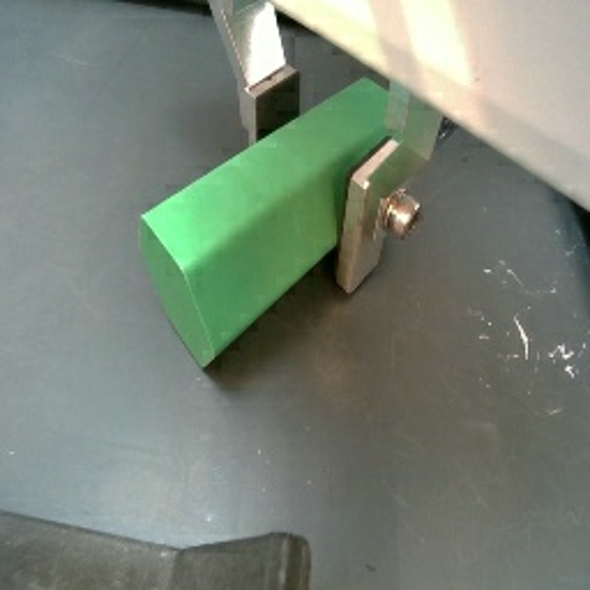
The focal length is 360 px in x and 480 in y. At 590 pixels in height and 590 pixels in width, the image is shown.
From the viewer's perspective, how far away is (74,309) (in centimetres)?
12.9

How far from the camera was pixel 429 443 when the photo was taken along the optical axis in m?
0.11

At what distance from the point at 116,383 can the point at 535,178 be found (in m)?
0.21

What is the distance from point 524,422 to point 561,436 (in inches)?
0.45

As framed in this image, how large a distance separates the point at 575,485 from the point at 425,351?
2.03 inches

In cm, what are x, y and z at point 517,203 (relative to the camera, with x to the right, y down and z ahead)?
(11.1, -3.4, 17.3)

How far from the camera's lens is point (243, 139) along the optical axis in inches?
7.29

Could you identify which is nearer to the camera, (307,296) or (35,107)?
(307,296)

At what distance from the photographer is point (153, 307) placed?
0.429ft

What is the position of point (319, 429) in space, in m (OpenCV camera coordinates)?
(0.010, 0.031, 0.113)

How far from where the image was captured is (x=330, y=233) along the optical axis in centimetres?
12.9

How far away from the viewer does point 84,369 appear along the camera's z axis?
0.12 meters

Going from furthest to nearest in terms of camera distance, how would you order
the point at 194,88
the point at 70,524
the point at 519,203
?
the point at 194,88, the point at 519,203, the point at 70,524

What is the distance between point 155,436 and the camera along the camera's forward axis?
108 mm

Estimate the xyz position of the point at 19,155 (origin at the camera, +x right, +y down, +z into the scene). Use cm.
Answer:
(-12.6, -5.0, 16.8)

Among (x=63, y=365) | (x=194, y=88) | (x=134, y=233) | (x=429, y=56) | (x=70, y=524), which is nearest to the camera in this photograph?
(x=429, y=56)

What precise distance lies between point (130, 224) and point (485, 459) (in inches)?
5.76

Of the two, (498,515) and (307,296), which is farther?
(307,296)

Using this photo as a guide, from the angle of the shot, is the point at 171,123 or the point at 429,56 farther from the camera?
the point at 171,123

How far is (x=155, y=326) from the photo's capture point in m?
0.13

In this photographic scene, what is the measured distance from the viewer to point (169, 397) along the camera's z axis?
11.5 centimetres

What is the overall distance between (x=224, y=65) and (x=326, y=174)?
0.14 metres

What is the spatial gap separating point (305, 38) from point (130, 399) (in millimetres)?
214
